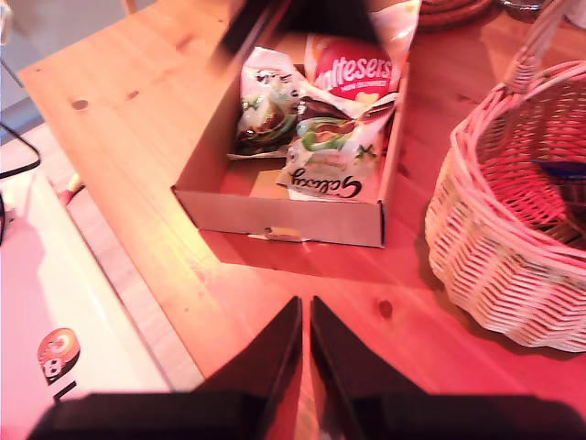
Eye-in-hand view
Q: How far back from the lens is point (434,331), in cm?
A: 33.4
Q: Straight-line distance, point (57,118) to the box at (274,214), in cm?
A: 43.9
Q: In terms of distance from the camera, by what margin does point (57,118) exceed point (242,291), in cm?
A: 23.0
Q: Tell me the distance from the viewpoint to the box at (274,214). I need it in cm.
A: 37.4
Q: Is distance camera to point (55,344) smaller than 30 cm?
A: nope
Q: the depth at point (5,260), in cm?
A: 44.4
